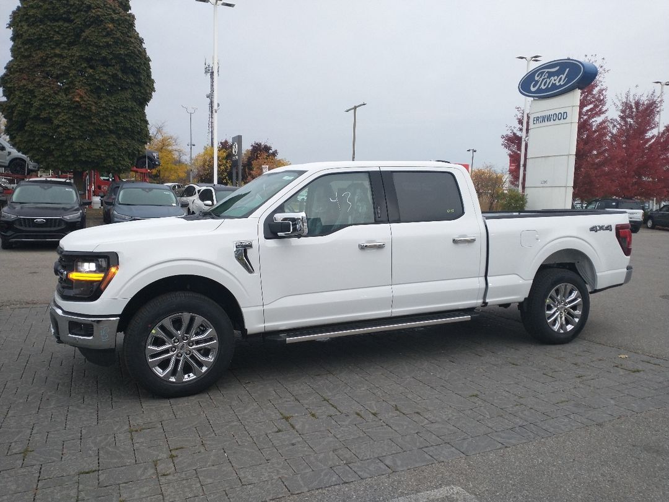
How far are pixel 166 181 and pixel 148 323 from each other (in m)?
59.5

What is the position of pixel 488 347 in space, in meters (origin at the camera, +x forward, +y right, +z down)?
(6.40, 1.70, 1.07)

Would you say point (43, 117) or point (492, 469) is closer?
point (492, 469)

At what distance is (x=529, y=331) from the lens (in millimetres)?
6461

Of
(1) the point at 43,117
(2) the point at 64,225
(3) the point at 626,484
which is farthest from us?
(1) the point at 43,117

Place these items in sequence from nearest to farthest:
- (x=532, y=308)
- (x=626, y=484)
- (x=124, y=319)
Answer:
(x=626, y=484), (x=124, y=319), (x=532, y=308)

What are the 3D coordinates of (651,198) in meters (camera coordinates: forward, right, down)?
(35.69, 19.55, -3.23)

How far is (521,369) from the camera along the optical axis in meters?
5.61

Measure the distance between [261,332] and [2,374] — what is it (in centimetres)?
242

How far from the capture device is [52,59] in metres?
22.0

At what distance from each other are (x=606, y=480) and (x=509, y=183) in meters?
40.1

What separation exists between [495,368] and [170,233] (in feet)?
10.9

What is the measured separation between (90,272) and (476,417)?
124 inches

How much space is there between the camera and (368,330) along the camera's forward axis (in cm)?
527

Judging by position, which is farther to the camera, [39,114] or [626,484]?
[39,114]

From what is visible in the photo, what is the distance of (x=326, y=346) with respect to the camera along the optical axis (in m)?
6.38

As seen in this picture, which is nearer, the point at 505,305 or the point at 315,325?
the point at 315,325

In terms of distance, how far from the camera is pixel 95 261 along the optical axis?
4492mm

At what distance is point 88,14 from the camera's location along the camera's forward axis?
2222cm

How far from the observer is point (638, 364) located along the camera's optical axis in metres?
5.76

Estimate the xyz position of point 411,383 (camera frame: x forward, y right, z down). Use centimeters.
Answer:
(514, 68, 118)

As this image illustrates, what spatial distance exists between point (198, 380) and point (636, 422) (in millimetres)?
3368

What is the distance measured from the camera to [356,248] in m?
5.26
